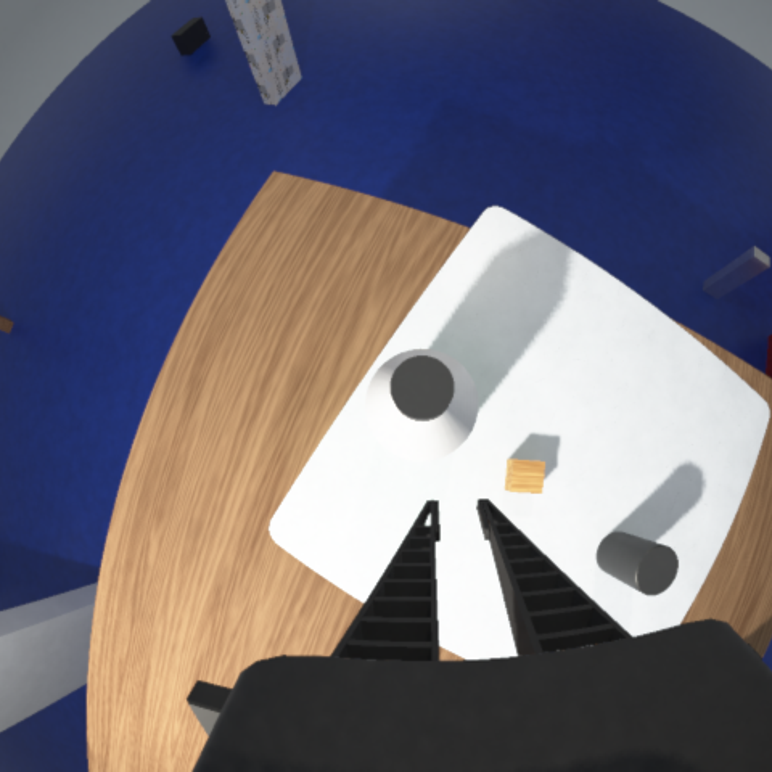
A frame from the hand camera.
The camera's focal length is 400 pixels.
Should the arm shift up or down, in the image from its camera, to be aimed at the cylinder?
Answer:
down
Should the TCP slide left or right to align with the cylinder?
Answer:
right
For alignment with the cube, what lateral step should the arm take?
Answer:
right 0.073 m
